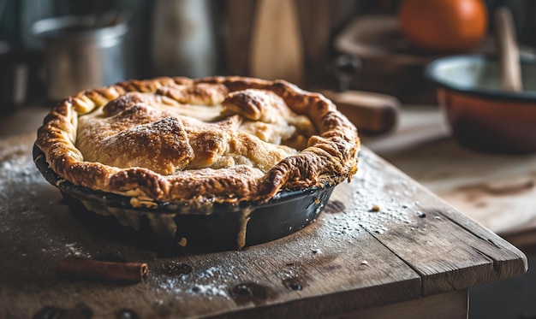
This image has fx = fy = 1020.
does the pie sit further than 100 cm away from the lens
True or false? -> False
Estimate the camera's range to the cinnamon stick. (in centimeters) A rough figure will do. -> Approx. 71 cm
What's the range from the camera to the metal container? (in centimeters) A rough figure will do. -> Approx. 122 cm
What depth does the camera see the surface at x=437, y=163 at? (in centimeters) A rough figure will do. -> Approx. 107 cm
What's the distance from my viewpoint to the surface at x=111, y=196? (in centimeters) A rough figure will do. -> Approx. 71 cm
